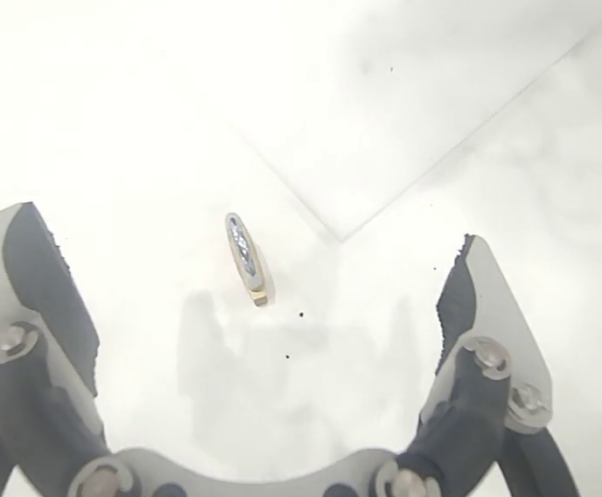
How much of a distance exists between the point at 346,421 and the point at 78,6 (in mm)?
334

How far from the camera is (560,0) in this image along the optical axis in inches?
11.61

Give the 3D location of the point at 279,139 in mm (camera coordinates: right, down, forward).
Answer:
(-13, -69, 261)

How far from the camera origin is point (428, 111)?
0.883 ft

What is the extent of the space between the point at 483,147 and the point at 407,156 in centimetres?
4.9

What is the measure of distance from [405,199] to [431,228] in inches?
0.90

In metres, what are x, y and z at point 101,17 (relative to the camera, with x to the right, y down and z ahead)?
(-0.145, -0.169, 0.279)

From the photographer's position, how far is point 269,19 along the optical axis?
0.281m

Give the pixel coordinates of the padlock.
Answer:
(246, 263)

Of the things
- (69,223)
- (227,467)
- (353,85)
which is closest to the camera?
(227,467)

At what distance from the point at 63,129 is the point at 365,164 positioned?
0.654 feet

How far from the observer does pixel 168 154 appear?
0.257 m

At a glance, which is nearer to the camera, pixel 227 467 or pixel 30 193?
pixel 227 467

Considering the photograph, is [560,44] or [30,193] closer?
[30,193]

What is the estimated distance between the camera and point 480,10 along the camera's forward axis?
28.9 centimetres

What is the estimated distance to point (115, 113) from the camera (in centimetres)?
26.2

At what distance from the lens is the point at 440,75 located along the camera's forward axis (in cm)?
27.5

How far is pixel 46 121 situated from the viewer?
0.259 m
